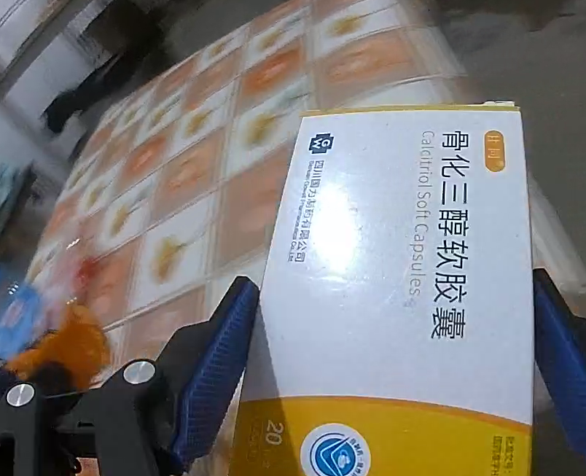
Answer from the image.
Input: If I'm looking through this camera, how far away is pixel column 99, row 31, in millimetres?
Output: ~1750 mm
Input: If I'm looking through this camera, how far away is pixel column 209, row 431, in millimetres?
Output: ~90 mm
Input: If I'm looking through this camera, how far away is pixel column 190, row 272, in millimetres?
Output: ~331 mm
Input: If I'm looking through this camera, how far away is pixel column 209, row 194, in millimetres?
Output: ~380 mm
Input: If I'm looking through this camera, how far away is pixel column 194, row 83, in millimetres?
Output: ~592 mm
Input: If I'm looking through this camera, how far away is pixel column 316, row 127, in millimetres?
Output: ~136 mm
